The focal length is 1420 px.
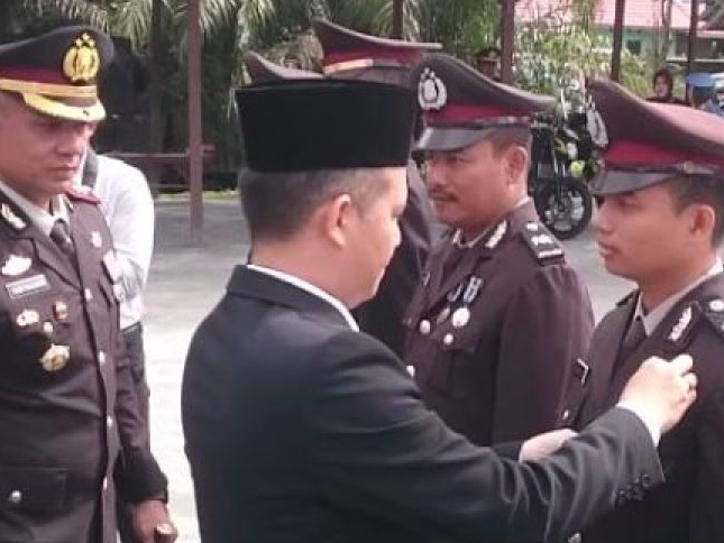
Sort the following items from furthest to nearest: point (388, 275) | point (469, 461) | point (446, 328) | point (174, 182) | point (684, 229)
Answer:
point (174, 182)
point (388, 275)
point (446, 328)
point (684, 229)
point (469, 461)

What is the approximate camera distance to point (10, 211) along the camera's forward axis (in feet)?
8.97

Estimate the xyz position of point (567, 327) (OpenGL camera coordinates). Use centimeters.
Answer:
(42, -11, -287)

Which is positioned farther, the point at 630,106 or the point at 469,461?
the point at 630,106

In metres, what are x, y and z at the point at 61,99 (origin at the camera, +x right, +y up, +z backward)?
(-0.57, 0.33, -2.75)

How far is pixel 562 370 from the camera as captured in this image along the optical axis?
2.84 meters

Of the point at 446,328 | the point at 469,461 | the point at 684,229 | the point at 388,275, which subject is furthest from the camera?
the point at 388,275

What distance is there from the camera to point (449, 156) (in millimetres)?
3109

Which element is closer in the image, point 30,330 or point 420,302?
point 30,330

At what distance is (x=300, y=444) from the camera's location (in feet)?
6.16

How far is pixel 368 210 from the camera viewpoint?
201 centimetres

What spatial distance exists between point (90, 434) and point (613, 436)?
119 centimetres

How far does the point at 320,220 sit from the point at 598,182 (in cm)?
70

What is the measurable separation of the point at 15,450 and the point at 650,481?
48.7 inches

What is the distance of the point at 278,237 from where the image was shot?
6.63 feet

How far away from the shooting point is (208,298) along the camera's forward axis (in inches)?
382

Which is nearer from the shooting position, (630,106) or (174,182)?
(630,106)

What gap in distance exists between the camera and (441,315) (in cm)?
304

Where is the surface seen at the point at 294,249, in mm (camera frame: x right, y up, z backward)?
(-95, 31, -2014)

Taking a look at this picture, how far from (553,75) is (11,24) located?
21.4 ft

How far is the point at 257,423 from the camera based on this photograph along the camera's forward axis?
6.23 ft

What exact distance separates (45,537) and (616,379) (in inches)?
44.0

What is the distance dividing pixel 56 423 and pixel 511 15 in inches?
405
